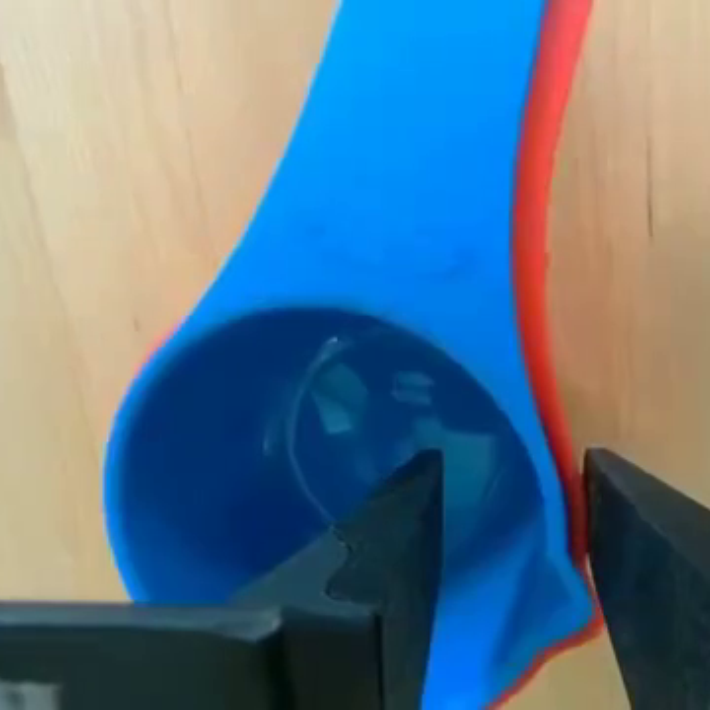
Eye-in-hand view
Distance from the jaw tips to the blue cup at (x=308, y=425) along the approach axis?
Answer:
~34 millimetres
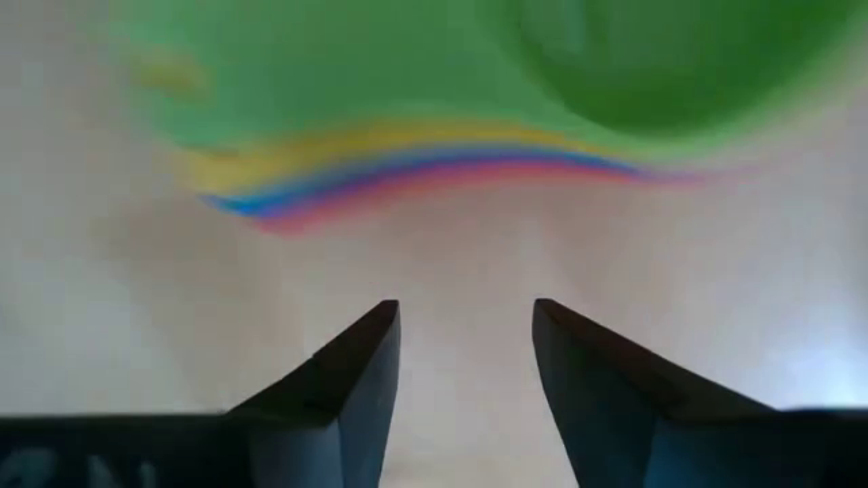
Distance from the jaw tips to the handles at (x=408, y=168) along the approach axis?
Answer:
~32 millimetres
